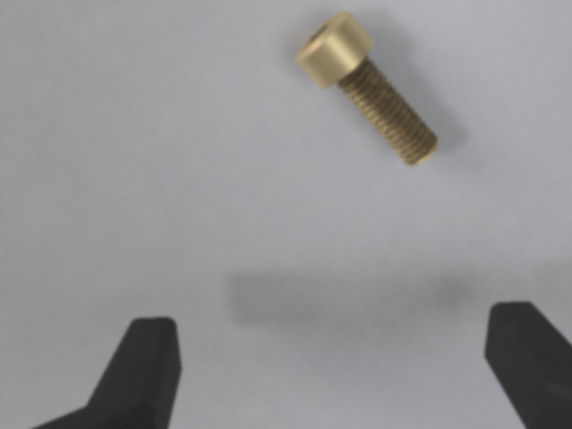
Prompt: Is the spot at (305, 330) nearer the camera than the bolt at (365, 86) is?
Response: No.

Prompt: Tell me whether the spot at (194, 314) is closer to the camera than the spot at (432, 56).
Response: No.

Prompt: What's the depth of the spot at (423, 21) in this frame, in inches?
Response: 4.0 in.

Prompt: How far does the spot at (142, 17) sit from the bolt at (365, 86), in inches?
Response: 1.7 in.

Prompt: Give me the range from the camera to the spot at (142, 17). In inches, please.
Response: 4.0 in.

